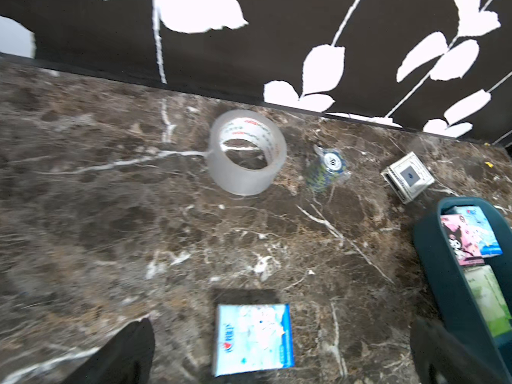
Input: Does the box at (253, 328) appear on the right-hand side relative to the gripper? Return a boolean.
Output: false
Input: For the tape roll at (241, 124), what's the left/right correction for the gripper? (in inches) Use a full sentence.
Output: The TCP must translate sideways to align with the tape roll at (241, 124), by 2.5 in left.
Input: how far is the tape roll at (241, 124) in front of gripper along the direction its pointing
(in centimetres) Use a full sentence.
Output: Measured along the approach axis, the fingertips are short of the tape roll at (241, 124) by 28.6 cm.
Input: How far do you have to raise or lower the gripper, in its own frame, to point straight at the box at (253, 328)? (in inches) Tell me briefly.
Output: Move the gripper 5.3 in down.
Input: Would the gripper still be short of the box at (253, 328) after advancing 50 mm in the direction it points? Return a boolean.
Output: true
